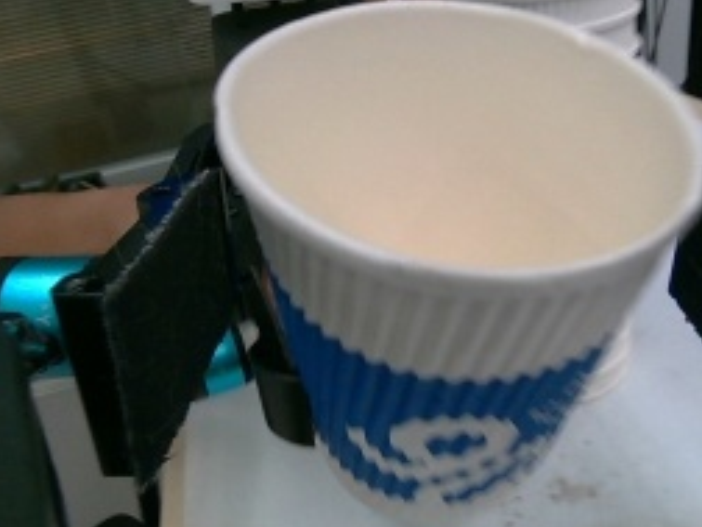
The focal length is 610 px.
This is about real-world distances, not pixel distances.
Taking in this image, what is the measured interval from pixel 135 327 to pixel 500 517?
0.239m

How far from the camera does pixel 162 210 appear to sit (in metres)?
0.087

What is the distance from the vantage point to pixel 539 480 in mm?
280

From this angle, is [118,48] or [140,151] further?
[140,151]

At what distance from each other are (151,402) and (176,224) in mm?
24

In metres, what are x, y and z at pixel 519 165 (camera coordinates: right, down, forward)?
(0.030, -0.017, 0.106)

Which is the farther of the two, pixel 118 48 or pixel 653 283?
pixel 118 48

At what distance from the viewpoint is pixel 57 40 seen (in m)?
2.207

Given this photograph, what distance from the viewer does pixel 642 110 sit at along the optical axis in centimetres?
8.9

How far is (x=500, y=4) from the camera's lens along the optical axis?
0.216 m

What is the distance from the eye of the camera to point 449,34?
10.0 cm

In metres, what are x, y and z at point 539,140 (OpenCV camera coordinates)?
(0.033, -0.021, 0.102)

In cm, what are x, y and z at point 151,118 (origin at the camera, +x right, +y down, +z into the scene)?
(-79.3, -58.5, 248.8)

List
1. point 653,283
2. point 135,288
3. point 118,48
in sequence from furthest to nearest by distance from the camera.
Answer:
point 118,48 → point 653,283 → point 135,288

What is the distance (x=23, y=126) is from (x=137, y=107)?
402mm

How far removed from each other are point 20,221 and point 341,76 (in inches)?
11.05

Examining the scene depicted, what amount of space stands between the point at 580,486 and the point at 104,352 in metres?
0.258

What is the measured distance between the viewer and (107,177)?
2.487m

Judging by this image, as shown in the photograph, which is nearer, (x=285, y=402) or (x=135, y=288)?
(x=135, y=288)

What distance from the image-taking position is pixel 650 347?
33.4 cm

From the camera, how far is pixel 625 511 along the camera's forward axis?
0.258m

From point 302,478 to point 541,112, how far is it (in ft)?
0.846

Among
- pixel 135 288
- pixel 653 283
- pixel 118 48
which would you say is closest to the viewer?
pixel 135 288
